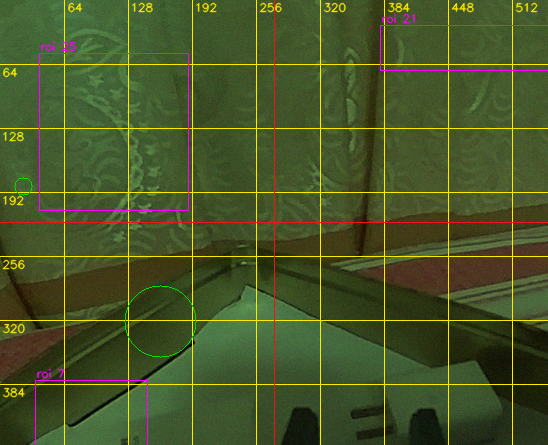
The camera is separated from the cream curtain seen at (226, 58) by 297mm.
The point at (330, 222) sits 346mm from the camera.
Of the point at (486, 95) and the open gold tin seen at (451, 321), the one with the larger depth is the point at (486, 95).
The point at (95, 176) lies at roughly 288mm from the camera.
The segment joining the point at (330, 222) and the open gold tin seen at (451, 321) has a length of 158mm.
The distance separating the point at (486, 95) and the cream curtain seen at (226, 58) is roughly 197mm.
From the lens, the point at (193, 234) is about 324mm away.
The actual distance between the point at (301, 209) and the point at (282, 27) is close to 133mm.
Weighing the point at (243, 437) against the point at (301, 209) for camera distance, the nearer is the point at (243, 437).
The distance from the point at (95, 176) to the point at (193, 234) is 82mm.
